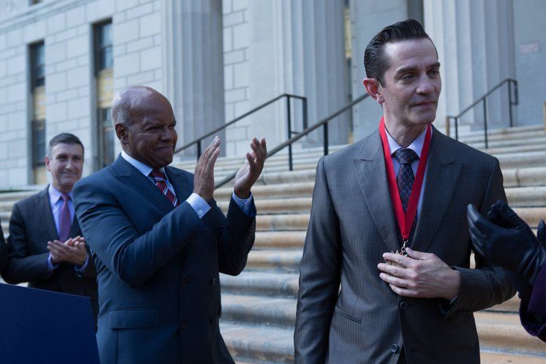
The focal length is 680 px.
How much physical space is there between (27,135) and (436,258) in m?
24.8

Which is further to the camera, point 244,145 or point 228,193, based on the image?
point 244,145

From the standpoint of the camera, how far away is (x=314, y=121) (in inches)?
509

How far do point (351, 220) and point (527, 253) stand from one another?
2.22 feet

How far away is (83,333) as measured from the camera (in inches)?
78.0

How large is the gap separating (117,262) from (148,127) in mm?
588

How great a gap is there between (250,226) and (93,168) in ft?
67.0

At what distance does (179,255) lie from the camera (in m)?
2.76

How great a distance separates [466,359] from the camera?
2374mm

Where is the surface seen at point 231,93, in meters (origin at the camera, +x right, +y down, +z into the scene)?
(-1.09, -2.33, 17.69)

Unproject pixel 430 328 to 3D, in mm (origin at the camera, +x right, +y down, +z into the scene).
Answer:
(537, 500, 2309)

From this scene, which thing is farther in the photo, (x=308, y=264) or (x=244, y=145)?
(x=244, y=145)

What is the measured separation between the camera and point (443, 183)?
2377 millimetres

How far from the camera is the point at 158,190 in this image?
2849 mm

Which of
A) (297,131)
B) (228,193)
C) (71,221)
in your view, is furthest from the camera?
(297,131)

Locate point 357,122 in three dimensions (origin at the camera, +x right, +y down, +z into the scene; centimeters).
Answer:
(195, -136, 1559)

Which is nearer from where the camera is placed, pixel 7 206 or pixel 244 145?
pixel 7 206

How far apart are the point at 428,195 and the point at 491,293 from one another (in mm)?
391

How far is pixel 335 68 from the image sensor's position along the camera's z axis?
13146 mm

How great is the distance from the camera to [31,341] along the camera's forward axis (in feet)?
6.15

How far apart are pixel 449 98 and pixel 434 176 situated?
896cm

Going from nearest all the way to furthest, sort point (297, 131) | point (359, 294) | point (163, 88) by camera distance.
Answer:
point (359, 294)
point (297, 131)
point (163, 88)

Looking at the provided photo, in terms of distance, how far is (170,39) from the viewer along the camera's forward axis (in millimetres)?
15189
